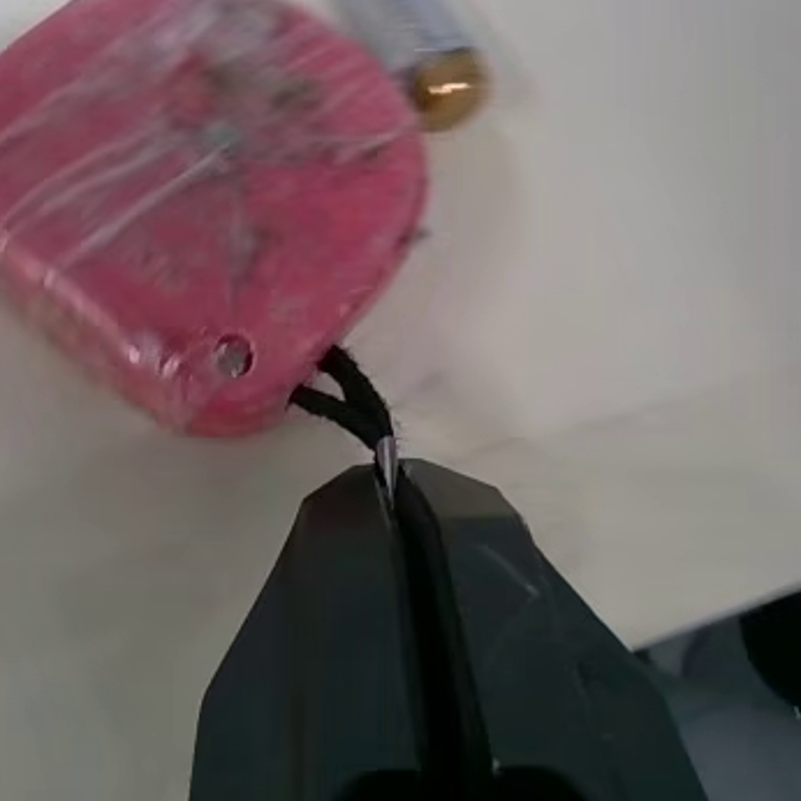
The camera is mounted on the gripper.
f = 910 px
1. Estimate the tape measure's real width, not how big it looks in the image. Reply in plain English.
The tape measure: about 5.5 cm.
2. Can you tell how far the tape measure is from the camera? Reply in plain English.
Around 10.5 cm.
